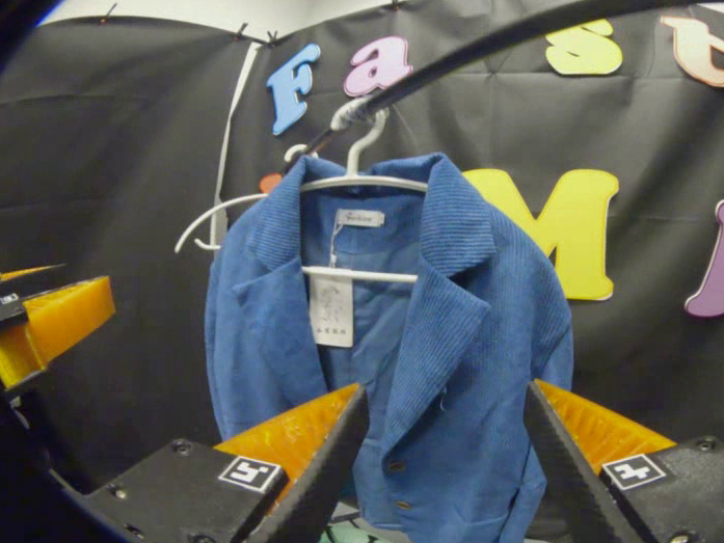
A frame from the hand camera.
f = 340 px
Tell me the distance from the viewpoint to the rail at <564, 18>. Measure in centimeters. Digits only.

9.3

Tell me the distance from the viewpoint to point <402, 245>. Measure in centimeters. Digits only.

31.8

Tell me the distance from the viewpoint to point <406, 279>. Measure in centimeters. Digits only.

30.5

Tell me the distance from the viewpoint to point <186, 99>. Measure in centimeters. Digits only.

91.6

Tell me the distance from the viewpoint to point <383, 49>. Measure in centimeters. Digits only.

78.0

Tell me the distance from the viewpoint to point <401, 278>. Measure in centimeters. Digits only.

30.7

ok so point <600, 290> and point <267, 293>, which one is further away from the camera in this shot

point <600, 290>

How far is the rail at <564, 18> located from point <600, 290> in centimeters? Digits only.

62.4

